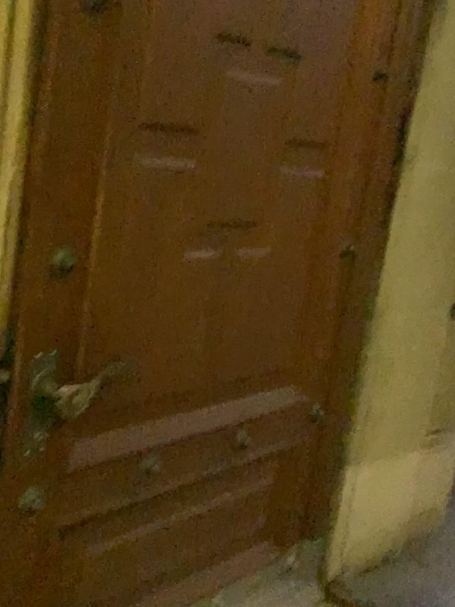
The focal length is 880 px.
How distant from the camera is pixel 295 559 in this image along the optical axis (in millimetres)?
2881

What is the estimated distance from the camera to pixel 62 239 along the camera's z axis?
178 cm

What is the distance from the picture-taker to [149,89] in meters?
1.85

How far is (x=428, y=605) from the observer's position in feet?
9.92

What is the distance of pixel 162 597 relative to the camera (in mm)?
2373

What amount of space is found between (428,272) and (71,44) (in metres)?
1.70

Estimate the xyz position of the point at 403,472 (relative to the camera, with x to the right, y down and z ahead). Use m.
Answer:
(0.64, 0.62, 3.26)

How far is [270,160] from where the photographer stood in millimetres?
2257

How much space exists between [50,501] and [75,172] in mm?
724

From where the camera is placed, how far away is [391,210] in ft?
9.08

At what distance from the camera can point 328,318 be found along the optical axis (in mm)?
2671

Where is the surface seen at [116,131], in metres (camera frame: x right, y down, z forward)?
(-0.23, -0.36, 1.81)

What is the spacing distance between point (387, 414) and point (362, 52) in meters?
1.26

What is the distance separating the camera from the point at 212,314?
7.32 feet

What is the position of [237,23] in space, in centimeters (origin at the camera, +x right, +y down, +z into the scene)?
(2, -64, 200)

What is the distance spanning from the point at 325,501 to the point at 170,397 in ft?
3.15
